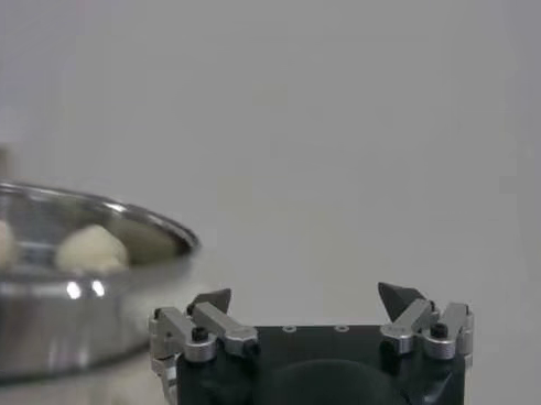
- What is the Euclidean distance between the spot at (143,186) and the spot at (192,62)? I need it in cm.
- 26.5 centimeters
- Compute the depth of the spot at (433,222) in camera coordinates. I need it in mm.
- 520 millimeters
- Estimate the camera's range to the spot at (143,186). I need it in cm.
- 75.0 centimeters
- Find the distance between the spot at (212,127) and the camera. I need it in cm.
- 69.8 centimeters
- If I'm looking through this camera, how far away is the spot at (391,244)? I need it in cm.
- 54.1 centimeters
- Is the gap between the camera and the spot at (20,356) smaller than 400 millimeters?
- yep
